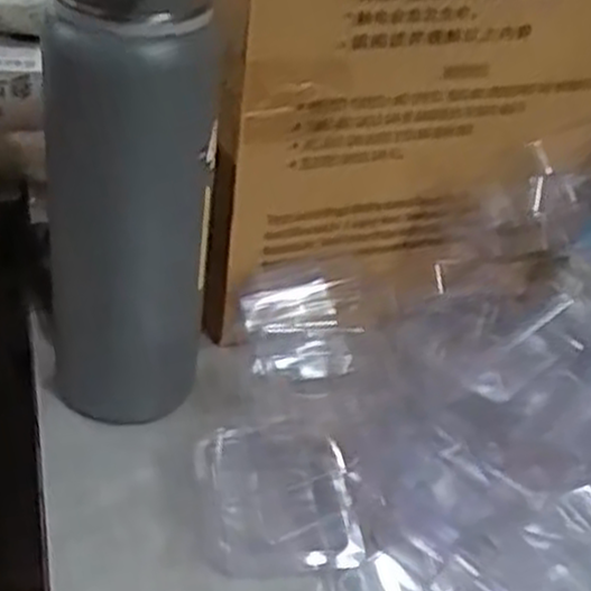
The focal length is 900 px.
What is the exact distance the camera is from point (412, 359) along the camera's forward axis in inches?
21.37

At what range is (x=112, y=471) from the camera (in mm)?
474

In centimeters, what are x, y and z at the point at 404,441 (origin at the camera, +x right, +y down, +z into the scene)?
(5.8, 7.9, 48.8)

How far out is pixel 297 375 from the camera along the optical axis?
1.757 feet

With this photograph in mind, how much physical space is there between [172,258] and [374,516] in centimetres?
17.0

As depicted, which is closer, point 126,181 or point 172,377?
point 126,181

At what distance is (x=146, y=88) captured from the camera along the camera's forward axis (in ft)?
1.349

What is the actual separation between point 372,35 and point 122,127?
0.154 metres

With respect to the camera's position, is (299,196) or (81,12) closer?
(81,12)

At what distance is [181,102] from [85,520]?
0.209 metres

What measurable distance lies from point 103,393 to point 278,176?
0.525 ft

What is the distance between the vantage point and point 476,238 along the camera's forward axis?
1.980 feet

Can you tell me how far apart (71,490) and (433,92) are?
0.998 ft

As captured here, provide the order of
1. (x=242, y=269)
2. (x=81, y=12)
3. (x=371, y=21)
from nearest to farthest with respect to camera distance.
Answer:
(x=81, y=12)
(x=371, y=21)
(x=242, y=269)

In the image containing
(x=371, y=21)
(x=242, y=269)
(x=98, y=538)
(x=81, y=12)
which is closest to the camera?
(x=81, y=12)

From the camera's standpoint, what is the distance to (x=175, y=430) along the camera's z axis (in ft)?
1.646

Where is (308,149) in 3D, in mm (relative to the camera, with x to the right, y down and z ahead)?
(6, -81, 528)

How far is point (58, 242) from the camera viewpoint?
49.5cm

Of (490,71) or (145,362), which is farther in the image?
(490,71)

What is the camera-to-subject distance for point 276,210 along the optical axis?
1.781 feet

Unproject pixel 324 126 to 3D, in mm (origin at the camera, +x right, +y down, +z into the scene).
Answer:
(15, -93, 523)

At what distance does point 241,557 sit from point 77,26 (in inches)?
9.99

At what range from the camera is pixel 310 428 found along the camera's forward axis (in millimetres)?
481
